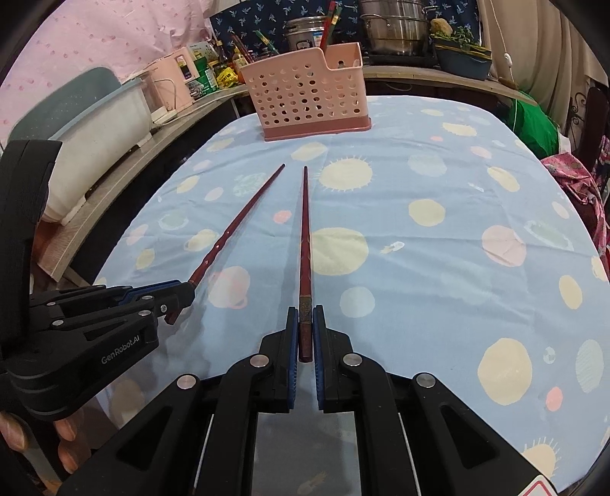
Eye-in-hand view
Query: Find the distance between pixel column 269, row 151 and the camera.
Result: 33.7 centimeters
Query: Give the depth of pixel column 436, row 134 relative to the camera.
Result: 27.9 centimeters
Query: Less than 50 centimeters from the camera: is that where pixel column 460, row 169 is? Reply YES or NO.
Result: YES
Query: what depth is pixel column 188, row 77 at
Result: 60.2 centimeters
